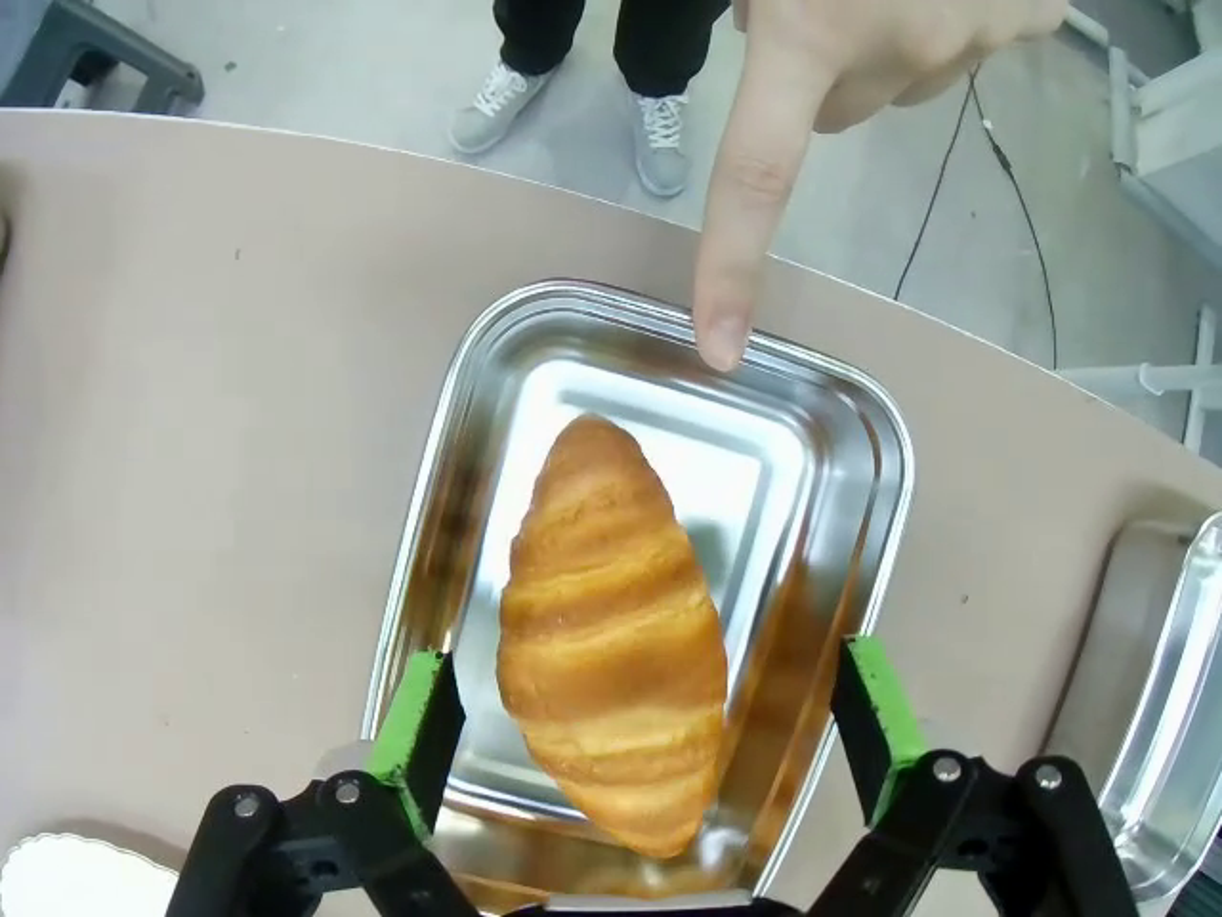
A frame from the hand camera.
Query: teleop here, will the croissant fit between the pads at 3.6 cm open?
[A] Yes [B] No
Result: B
